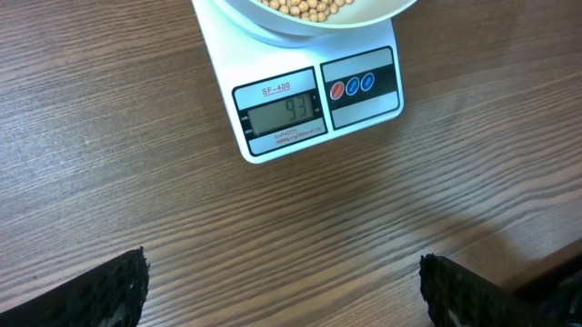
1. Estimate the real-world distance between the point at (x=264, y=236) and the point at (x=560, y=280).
~37.3cm.
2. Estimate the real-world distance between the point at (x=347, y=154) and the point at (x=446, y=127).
~11.2cm.
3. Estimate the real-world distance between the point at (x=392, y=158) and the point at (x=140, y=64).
~23.1cm.
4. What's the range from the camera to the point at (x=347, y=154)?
~27.2cm.
